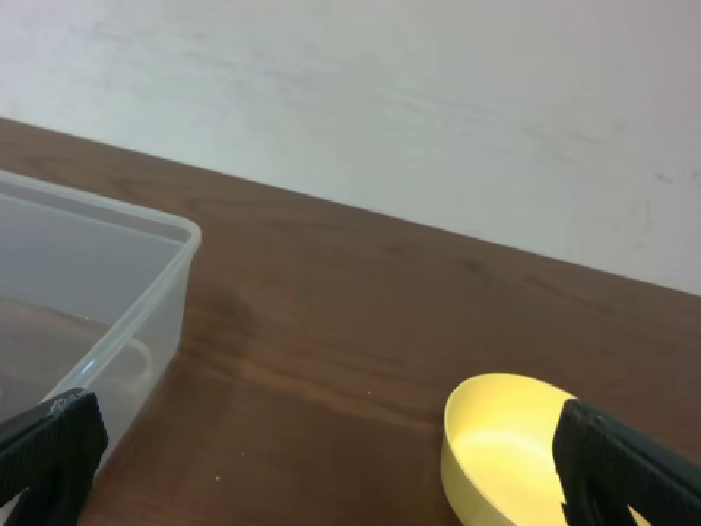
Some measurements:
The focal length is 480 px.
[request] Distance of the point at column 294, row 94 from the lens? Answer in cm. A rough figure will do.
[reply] 55 centimetres
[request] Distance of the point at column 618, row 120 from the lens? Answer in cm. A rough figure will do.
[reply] 53 centimetres
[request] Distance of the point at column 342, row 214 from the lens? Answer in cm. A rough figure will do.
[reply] 59 centimetres
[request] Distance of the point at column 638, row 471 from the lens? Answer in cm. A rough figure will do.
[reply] 7 centimetres
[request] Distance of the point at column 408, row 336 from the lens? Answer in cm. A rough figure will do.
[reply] 41 centimetres
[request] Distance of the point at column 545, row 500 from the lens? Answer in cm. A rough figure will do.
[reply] 30 centimetres
